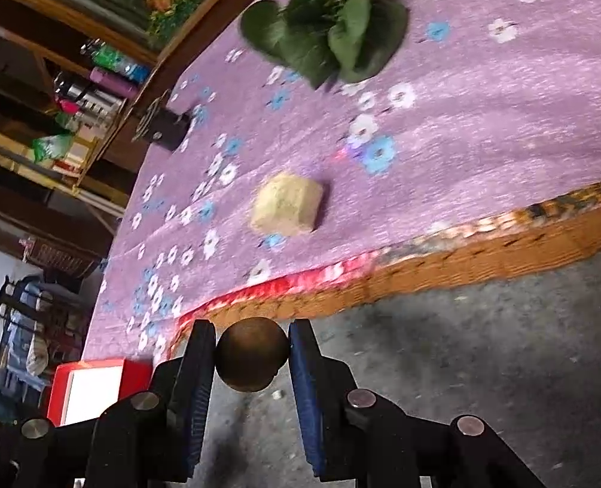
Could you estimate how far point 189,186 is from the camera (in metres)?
0.40

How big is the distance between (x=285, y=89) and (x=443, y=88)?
0.18 m

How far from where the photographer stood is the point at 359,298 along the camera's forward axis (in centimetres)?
16.7

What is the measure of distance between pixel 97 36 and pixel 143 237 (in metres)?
1.23

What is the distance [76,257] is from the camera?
11.766 feet

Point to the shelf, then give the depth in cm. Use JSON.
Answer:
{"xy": [103, 146], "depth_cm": 151.7}

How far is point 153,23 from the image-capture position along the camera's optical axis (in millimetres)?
1186

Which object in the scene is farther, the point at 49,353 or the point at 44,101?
the point at 49,353

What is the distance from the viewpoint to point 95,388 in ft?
1.21

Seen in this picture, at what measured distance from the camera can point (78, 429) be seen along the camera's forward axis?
0.07 metres

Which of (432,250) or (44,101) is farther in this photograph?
(44,101)

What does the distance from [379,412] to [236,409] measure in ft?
0.47

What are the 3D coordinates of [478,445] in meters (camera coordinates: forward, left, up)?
(0.069, -0.043, -0.046)

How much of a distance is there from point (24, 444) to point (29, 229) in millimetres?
4105

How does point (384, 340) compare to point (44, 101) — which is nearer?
point (384, 340)

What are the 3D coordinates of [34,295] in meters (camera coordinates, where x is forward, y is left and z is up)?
(2.673, 2.380, -0.494)

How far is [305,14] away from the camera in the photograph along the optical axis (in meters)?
0.23

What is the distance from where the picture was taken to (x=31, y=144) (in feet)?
5.51
